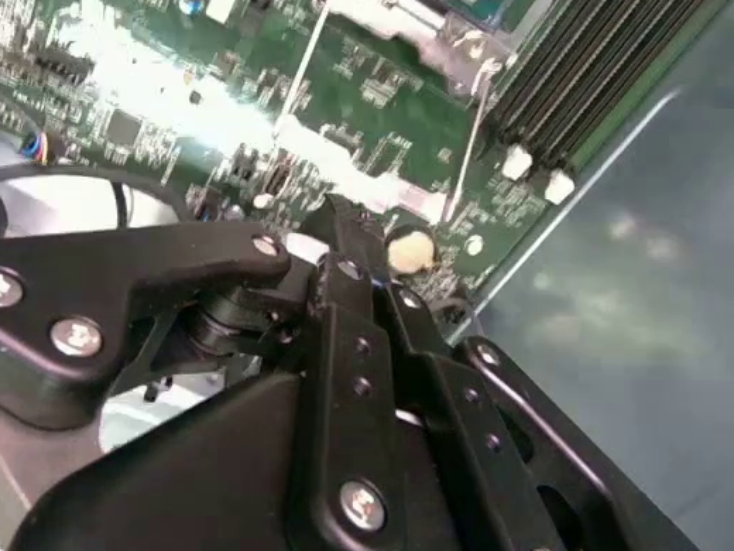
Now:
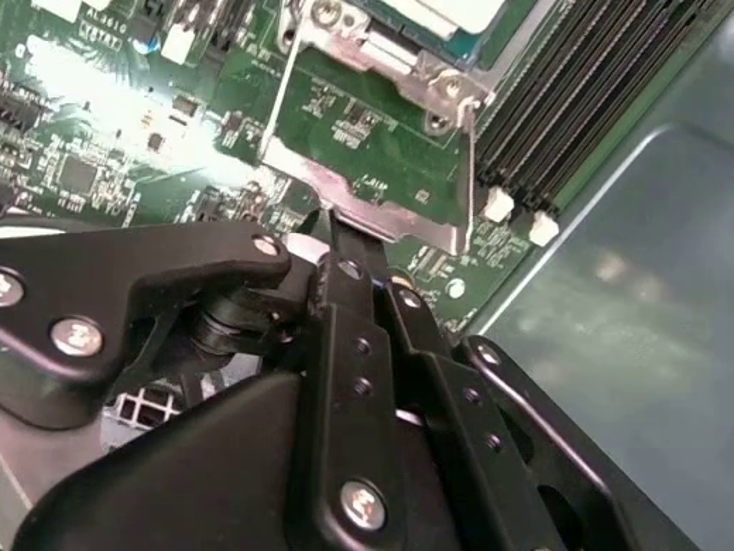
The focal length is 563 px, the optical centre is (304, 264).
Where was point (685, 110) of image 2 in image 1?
[701, 73]
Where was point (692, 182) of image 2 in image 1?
[703, 140]
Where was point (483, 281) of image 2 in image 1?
[500, 239]
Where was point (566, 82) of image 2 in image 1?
[586, 45]
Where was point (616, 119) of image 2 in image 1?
[633, 81]
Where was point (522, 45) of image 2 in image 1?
[545, 8]
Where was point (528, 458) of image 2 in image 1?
on the gripper
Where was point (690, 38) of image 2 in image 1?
[710, 2]
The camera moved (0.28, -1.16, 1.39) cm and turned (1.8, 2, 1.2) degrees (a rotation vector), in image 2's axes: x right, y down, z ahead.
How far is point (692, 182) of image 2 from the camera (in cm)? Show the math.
In image 1: (703, 140)
Lens distortion: small
With the camera's turn undone = (703, 140) rotated by (-1.8, -2, -1.2) degrees = (669, 153)
Parallax in y = 153 - 182 = -29 px
Pixels from centre = 153 - 264 = -111 px
Depth = (focal length * move down - pixels from centre * move ahead) / parallax = (563 * (-1.16) - (-111) * 1.39) / (-29) = (-653.08 - (-154.29)) / (-29) = -498.79 / (-29) = 17.2 cm
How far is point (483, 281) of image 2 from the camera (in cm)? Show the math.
In image 1: (500, 239)
Lens distortion: small
With the camera's turn undone = (500, 239) rotated by (-1.8, -2, -1.2) degrees = (478, 253)
Parallax in y = 253 - 281 = -28 px
Pixels from centre = 253 - 264 = -11 px
Depth = (focal length * move down - pixels from centre * move ahead) / parallax = (563 * (-1.16) - (-11) * 1.39) / (-28) = (-653.08 - (-15.29)) / (-28) = -637.79 / (-28) = 22.8 cm
